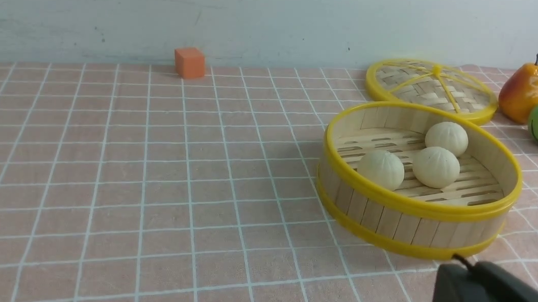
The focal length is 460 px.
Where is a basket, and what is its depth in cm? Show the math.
Location: (426, 223)
Edges: (320, 160), (514, 202)
Apparent size = √((514 - 320)² + (202 - 160)²) = 198 px
Real size ≈ 20.1 cm
Distance from the camera = focal length × real size / apparent size = 460 × 20.1 / 198 = 46.7 cm
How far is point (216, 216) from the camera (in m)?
0.482
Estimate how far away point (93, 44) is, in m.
0.703
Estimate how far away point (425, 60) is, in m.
0.857
